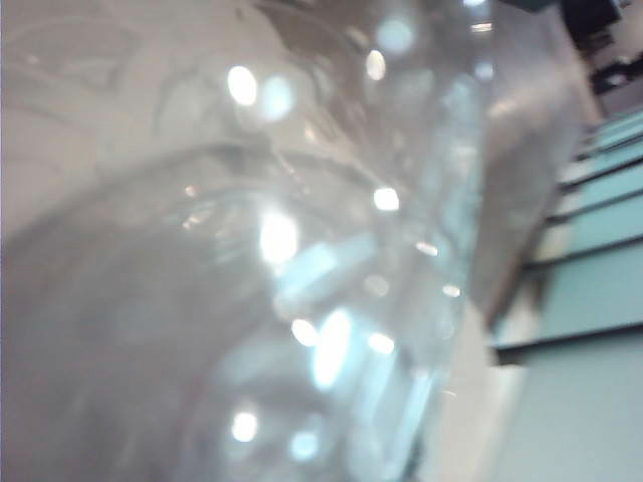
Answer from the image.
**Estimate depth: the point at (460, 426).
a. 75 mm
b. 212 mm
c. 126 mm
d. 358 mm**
d. 358 mm

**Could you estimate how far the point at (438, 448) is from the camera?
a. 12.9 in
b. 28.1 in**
a. 12.9 in

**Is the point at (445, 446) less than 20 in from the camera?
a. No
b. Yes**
b. Yes

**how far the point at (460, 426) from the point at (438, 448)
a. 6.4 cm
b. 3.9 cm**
b. 3.9 cm

